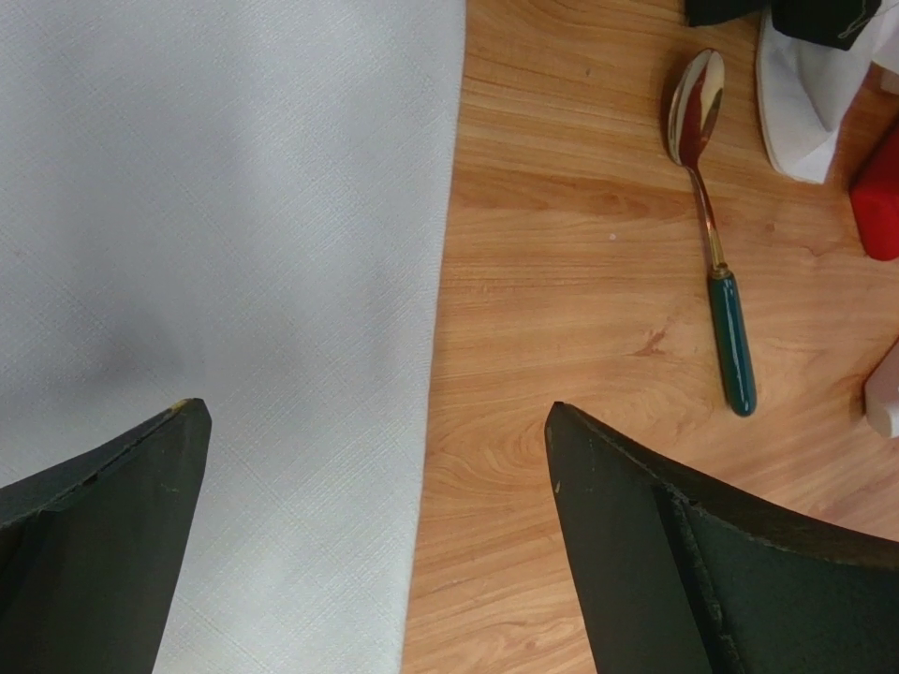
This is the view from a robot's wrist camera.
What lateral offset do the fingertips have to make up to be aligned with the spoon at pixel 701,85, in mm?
Best guess: 132 millimeters right.

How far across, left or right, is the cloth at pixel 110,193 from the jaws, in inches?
It's 2.5 inches left.

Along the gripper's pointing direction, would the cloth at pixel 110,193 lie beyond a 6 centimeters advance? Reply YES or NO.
NO

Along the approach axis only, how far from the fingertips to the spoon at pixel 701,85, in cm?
16.1 centimeters more.

